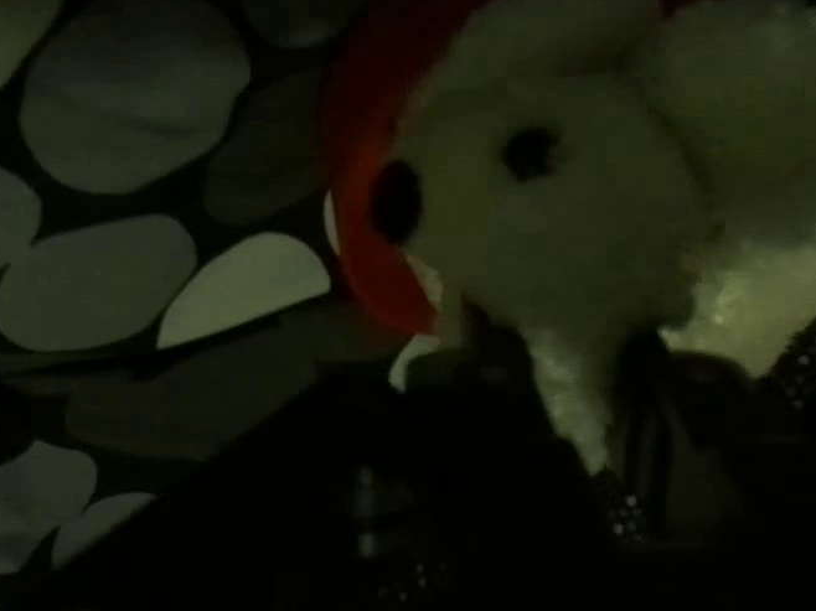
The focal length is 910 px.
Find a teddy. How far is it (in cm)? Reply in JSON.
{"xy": [635, 165], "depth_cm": 14.4}
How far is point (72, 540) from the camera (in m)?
0.37
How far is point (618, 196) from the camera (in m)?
0.14
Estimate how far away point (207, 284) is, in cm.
26.9
